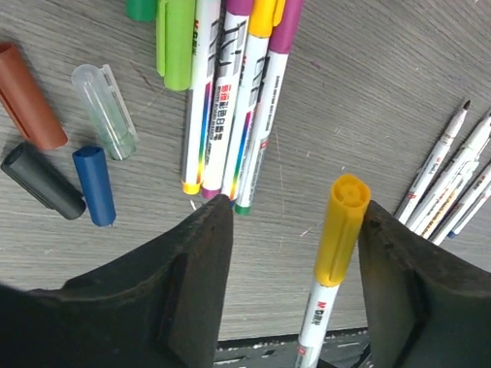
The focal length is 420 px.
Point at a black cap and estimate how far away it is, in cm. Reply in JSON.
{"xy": [26, 166], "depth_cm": 16.5}
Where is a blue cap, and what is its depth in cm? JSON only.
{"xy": [89, 156], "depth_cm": 17.3}
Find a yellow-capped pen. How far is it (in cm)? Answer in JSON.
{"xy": [349, 196], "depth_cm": 12.4}
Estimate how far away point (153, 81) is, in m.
0.181
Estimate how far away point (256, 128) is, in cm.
21.2
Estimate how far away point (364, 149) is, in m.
0.278
